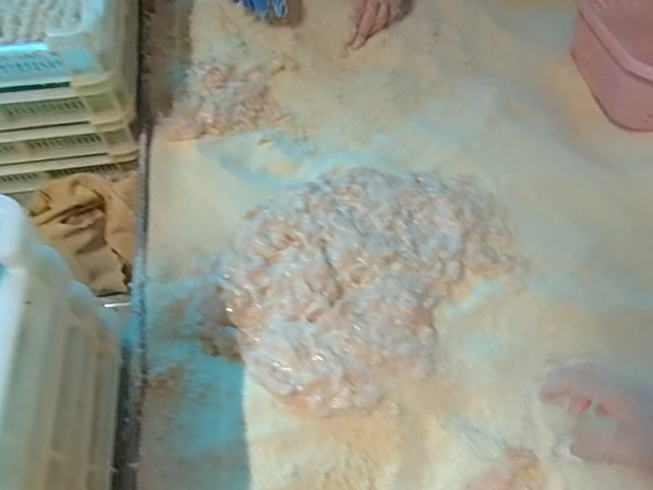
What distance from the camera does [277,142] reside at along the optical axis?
0.659 meters

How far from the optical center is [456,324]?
519 millimetres

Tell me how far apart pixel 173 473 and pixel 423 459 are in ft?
0.789

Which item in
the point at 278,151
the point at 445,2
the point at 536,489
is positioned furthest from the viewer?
the point at 445,2

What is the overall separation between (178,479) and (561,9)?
3.306 feet

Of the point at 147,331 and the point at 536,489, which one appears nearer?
the point at 536,489

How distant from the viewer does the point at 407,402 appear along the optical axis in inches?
18.28

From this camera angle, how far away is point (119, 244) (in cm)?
57.7

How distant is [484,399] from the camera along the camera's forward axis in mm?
485

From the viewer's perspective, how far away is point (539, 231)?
0.596 metres

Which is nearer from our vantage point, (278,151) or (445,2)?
(278,151)

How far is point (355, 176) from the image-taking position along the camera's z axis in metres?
0.600

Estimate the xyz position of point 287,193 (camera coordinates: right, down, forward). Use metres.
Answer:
(-0.049, -0.064, 0.578)

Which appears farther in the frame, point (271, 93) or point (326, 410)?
point (271, 93)

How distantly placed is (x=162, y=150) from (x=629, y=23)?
2.673 ft

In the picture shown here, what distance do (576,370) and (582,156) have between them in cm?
34.6

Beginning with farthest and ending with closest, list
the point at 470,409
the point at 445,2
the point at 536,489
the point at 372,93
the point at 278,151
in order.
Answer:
the point at 445,2 → the point at 372,93 → the point at 278,151 → the point at 470,409 → the point at 536,489

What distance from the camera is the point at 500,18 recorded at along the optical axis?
0.858 meters

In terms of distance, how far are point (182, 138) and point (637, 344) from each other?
2.044 feet

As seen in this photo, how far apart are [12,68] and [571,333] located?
2.272 ft

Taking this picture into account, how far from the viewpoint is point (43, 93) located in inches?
21.29

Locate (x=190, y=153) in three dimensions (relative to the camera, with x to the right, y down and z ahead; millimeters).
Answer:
(-180, -121, 615)

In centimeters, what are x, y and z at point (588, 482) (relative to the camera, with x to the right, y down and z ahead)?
(24.6, 22.2, 43.4)
